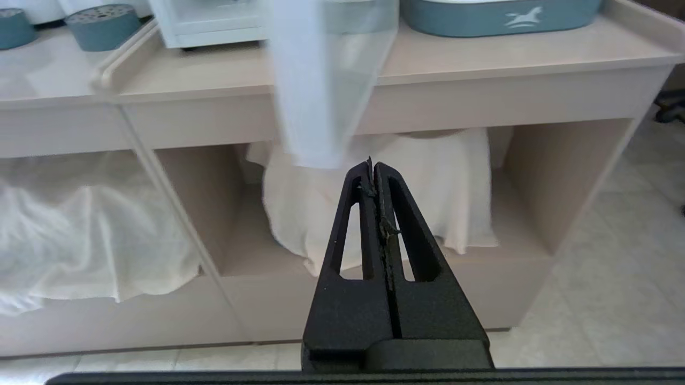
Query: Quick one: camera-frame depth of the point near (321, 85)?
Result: The point near (321, 85) has a depth from the camera of 262 millimetres.
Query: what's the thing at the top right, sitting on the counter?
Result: teal container with a white animal logo
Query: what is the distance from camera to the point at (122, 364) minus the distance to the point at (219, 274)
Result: From the viewpoint, the point at (122, 364) is farther than the point at (219, 274) by approximately 239 millimetres.
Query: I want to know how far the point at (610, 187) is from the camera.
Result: The camera is separated from the point at (610, 187) by 1491 millimetres.
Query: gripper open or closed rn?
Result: closed
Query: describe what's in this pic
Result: A black gripper points at a beige counter with white cloth-covered items on its open lower shelves, teal containers on top, and a blurry white object hanging in front.
